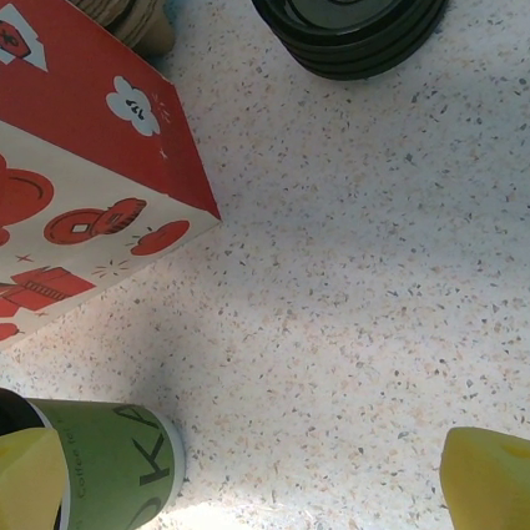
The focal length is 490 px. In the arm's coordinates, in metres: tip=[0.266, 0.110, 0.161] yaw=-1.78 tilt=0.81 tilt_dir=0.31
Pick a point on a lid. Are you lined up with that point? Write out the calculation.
Lid: at (312, 4)
Where the gripper would land if it went straight down: (404, 409)
Error right in the picture ≈ -0.020 m
Error up in the picture ≈ 0.193 m
Picture right, in the arm's axes = (cos(yaw), sin(yaw)) = (cos(-1.78), sin(-1.78)) = (-0.208, -0.978)
Picture up, in the arm's axes = (-sin(yaw), cos(yaw)) = (0.978, -0.208)
Move = error right * picture right + error up * picture up = -0.020 * (-0.208, -0.978) + 0.193 * (0.978, -0.208) = (0.193, -0.021) m
New position = tip + move = (0.266, 0.110) + (0.193, -0.021) = (0.459, 0.089) m
Distance to move = sqrt(0.193^2 + (-0.021)^2) = 0.194 m
Lined up (within 0.02 m)? 0.194 >= 0.02, so no
